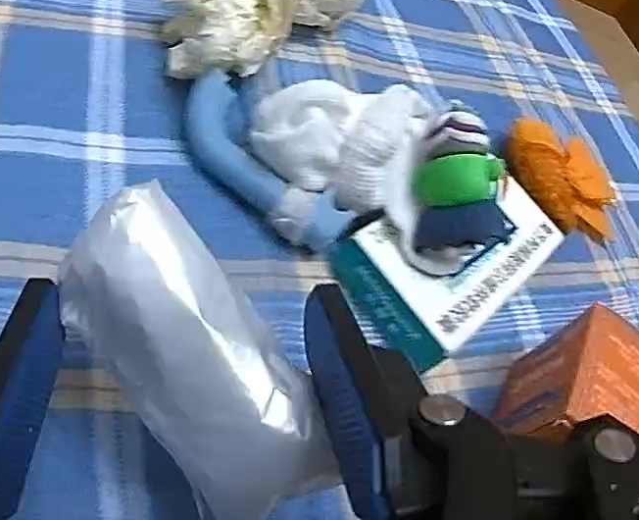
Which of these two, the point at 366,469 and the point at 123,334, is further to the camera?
the point at 123,334

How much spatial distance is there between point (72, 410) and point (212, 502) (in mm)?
54

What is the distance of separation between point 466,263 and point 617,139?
0.659 feet

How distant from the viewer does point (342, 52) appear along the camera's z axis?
268mm

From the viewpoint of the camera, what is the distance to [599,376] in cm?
16.4

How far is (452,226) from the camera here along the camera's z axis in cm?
17.9

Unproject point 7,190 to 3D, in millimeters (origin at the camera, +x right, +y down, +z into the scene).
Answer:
(-96, -19, 167)

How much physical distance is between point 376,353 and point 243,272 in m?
0.092

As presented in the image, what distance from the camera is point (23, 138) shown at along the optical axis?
0.179 m

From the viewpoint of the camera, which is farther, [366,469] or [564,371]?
[564,371]

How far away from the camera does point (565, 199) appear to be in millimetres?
243

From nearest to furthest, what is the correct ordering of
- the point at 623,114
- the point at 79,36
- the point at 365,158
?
1. the point at 365,158
2. the point at 79,36
3. the point at 623,114

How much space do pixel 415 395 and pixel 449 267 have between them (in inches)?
4.07

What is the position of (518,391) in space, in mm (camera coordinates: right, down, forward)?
(67, 45, 191)

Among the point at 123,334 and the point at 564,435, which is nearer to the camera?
the point at 123,334

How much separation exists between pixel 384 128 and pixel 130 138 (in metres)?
0.087

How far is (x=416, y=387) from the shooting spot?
0.315ft

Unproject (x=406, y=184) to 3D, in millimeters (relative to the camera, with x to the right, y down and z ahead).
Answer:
(28, -23, 192)

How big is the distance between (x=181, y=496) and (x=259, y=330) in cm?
6.2

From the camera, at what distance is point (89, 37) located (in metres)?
0.214

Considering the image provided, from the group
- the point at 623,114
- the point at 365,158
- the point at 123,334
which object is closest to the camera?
the point at 123,334

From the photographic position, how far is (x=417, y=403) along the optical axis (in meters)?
0.091

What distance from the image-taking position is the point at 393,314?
189 millimetres
